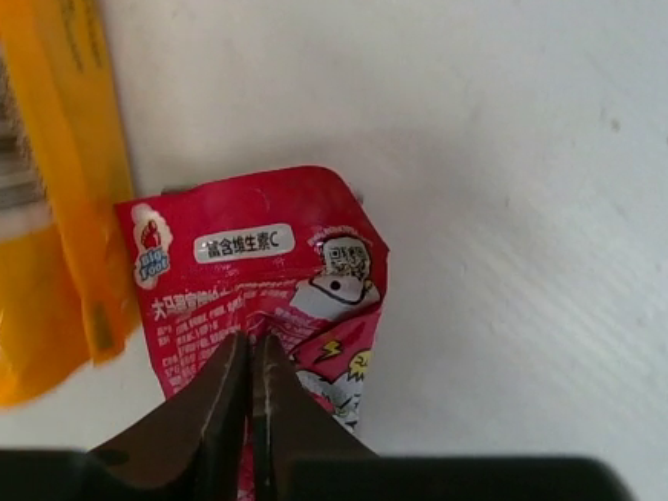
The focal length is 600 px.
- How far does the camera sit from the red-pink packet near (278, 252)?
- Estimated at 6 in.
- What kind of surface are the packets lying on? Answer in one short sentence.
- They are lying on a plain white surface.
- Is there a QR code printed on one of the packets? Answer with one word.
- Yes
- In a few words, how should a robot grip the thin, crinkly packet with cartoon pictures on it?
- Gently, without tearing it
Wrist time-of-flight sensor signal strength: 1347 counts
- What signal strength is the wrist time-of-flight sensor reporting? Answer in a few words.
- 1347 counts
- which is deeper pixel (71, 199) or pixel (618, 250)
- That's pixel (618, 250).
